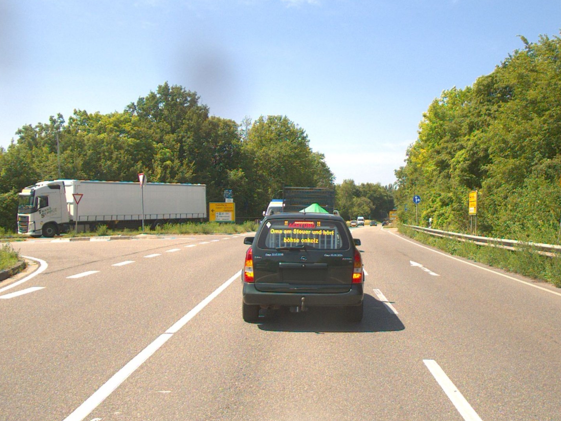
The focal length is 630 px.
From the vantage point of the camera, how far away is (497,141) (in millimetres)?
26846

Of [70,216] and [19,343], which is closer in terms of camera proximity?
[19,343]

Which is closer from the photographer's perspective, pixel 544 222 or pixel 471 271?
pixel 471 271

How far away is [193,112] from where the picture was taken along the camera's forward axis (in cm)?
7216

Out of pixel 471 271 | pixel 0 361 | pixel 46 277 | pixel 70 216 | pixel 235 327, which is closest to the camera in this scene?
pixel 0 361

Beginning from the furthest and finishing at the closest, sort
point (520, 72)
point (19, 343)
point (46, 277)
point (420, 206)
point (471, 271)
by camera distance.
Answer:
point (420, 206) → point (520, 72) → point (471, 271) → point (46, 277) → point (19, 343)

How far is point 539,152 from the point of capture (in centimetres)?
2447

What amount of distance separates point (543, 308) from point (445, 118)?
148ft

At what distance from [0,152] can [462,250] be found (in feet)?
153

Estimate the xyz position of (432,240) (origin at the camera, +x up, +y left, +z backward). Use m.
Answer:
(-1.41, -7.38, -30.40)

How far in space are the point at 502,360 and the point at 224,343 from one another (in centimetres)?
303

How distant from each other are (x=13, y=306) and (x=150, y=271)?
218 inches

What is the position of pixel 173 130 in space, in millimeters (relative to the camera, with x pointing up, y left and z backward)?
(8761, 12323, -74060)

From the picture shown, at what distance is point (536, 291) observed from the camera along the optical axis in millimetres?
12081

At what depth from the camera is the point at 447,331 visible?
26.2 ft

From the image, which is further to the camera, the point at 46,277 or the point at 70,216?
the point at 70,216

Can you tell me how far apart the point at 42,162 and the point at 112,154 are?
21.4 feet

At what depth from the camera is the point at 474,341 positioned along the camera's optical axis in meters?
7.30

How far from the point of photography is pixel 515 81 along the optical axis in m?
26.5

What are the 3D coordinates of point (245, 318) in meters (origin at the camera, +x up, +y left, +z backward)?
(-1.34, 0.46, -8.31)

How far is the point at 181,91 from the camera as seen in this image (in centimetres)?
7509

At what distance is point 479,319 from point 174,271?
27.4ft

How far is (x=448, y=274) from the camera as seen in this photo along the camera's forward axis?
50.6ft
